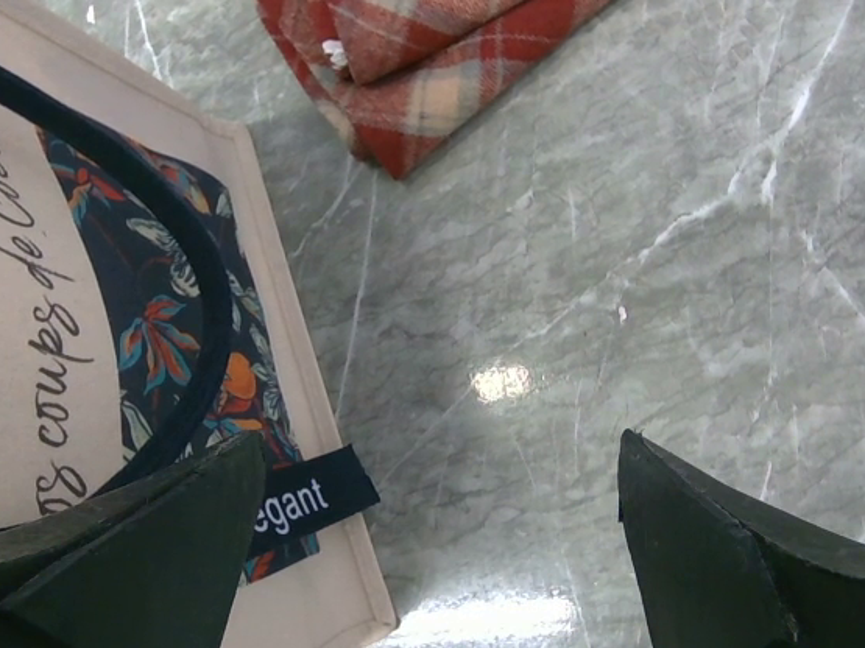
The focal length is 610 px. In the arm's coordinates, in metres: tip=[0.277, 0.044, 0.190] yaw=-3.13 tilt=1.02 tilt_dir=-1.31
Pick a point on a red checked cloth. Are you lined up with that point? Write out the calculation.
Red checked cloth: at (348, 50)
Spot straight below the gripper: (583, 437)
Error right in the picture ≈ -0.115 m
Error up in the picture ≈ 0.210 m
Picture right, in the arm's axes = (cos(yaw), sin(yaw)) = (cos(-3.13), sin(-3.13)) = (-1.000, -0.012)
Picture up, in the arm's axes = (-sin(yaw), cos(yaw)) = (0.012, -1.000)
Move = error right * picture right + error up * picture up = -0.115 * (-1.000, -0.012) + 0.210 * (0.012, -1.000) = (0.118, -0.209) m
New position = tip + move = (0.277, 0.044) + (0.118, -0.209) = (0.395, -0.165) m
Distance to move = sqrt(0.118^2 + (-0.209)^2) = 0.240 m
Lined up (within 0.02 m)? 0.240 >= 0.02, so no
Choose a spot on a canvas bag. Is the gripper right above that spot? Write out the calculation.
Canvas bag: at (307, 616)
Spot straight below the gripper: (583, 437)
Error right in the picture ≈ -0.132 m
Error up in the picture ≈ -0.091 m
Picture right, in the arm's axes = (cos(yaw), sin(yaw)) = (cos(-3.13), sin(-3.13)) = (-1.000, -0.012)
Picture up, in the arm's axes = (-sin(yaw), cos(yaw)) = (0.012, -1.000)
Move = error right * picture right + error up * picture up = -0.132 * (-1.000, -0.012) + (-0.091) * (0.012, -1.000) = (0.131, 0.093) m
New position = tip + move = (0.277, 0.044) + (0.131, 0.093) = (0.408, 0.137) m
Distance to move = sqrt(0.131^2 + 0.093^2) = 0.161 m
Lined up (within 0.02 m)? 0.161 >= 0.02, so no
